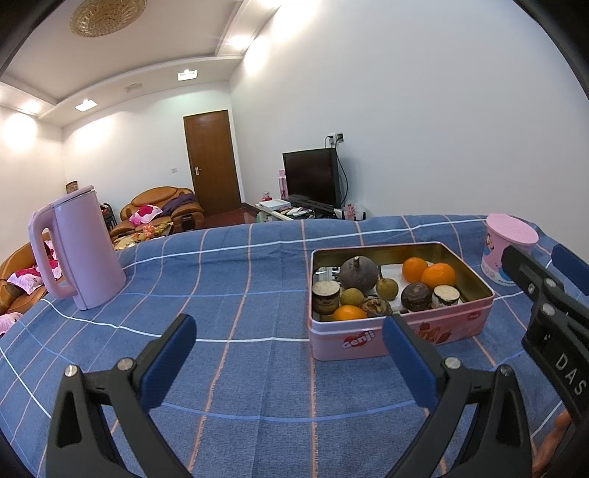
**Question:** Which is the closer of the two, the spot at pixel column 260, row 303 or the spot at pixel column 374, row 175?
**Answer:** the spot at pixel column 260, row 303

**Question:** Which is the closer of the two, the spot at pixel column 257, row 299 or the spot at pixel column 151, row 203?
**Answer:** the spot at pixel column 257, row 299

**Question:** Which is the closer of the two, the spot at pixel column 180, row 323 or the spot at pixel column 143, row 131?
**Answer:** the spot at pixel column 180, row 323

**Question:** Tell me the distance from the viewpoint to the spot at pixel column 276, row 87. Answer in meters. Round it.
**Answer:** approx. 2.1 metres

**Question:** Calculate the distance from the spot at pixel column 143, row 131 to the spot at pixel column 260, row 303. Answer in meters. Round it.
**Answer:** approx. 4.5 metres

